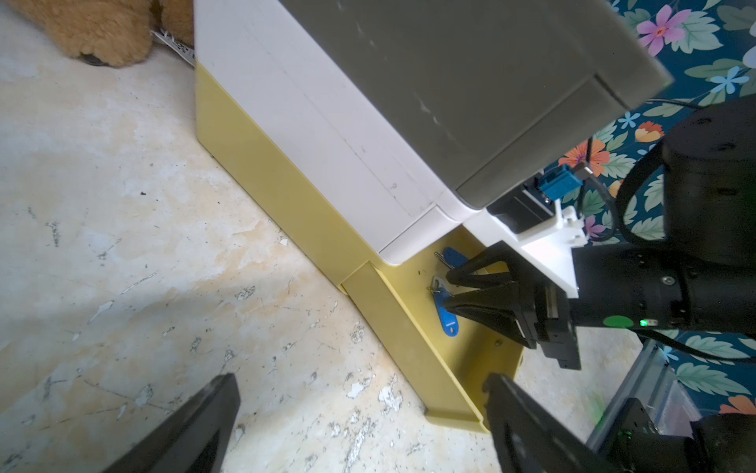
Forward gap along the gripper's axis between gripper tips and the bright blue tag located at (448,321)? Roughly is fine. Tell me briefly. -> 14 centimeters from the fingertips.
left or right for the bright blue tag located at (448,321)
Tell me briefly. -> The bright blue tag located at (448,321)? right.
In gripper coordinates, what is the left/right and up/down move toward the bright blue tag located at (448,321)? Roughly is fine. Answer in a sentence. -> Move the gripper 9 centimeters right and 11 centimeters down.
